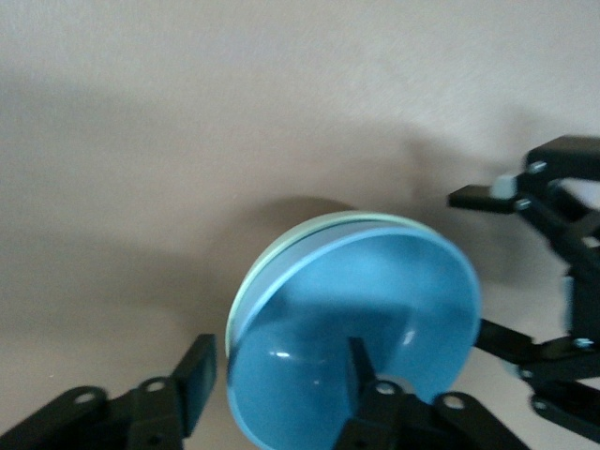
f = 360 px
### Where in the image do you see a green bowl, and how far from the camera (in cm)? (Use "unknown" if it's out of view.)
(x=277, y=244), 16.8 cm

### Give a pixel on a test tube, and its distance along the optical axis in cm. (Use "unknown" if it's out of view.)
unknown

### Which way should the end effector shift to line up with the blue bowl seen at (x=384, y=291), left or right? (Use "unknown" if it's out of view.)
right

